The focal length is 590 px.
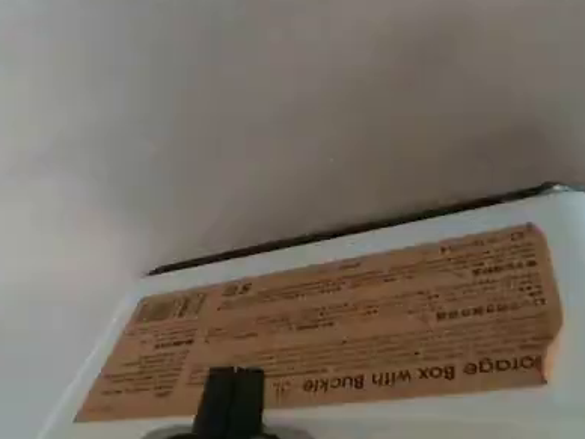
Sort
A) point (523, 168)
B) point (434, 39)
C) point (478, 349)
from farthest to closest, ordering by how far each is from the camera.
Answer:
point (523, 168)
point (434, 39)
point (478, 349)

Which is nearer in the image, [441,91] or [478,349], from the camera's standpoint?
[478,349]

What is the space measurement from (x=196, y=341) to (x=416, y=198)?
0.092 metres

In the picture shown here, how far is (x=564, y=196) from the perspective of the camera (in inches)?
7.38

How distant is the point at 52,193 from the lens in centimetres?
24.6

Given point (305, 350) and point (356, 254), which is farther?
point (356, 254)

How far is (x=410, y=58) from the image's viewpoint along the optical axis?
177 millimetres

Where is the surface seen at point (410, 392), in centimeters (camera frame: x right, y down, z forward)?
(2.9, 4.2, 14.5)

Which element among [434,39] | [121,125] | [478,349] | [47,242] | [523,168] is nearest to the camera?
[478,349]

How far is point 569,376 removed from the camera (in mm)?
134

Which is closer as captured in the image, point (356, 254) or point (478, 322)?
point (478, 322)

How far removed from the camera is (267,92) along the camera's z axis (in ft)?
0.638

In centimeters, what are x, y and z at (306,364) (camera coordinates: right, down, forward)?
(0.4, 4.1, 16.9)

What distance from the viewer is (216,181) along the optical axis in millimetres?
224

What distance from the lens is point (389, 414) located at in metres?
0.143

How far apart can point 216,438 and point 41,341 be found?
9.56 inches

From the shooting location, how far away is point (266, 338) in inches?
7.36

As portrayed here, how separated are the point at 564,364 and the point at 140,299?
16.7cm

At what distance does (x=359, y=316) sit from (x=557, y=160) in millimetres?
82

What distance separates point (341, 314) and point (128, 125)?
0.105 metres

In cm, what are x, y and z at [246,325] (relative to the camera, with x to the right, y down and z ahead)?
(-1.6, 3.5, 19.8)

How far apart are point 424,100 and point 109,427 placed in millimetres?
142

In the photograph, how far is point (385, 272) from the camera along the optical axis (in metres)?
0.191
